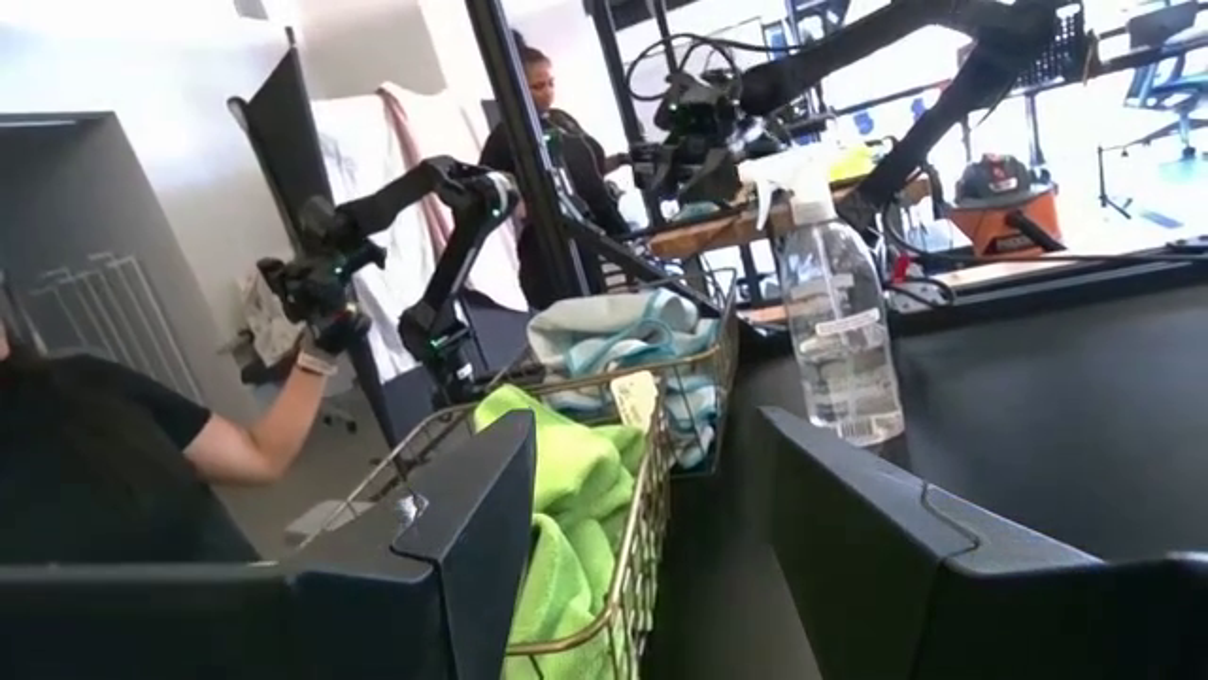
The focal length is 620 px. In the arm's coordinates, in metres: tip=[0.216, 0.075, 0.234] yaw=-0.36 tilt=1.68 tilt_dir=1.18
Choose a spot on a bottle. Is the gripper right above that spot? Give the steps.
Bottle: at (829, 323)
Where the gripper would land: below the image
Error right in the image: about 0.150 m
Error up in the image: about 0.385 m
Image right, in the arm's axes = (cos(yaw), sin(yaw)) = (cos(-0.36), sin(-0.36)) = (0.936, -0.352)
Image up, in the arm's axes = (-sin(yaw), cos(yaw)) = (0.352, 0.936)
Move = error right * image right + error up * image up = 0.150 * (0.936, -0.352) + 0.385 * (0.352, 0.936) = (0.276, 0.308) m
Target = tip + move = (0.216, 0.075) + (0.276, 0.308) = (0.492, 0.383) m
Distance to move = sqrt(0.276^2 + 0.308^2) = 0.414 m
Lined up (within 0.02 m)? 0.414 >= 0.02, so no
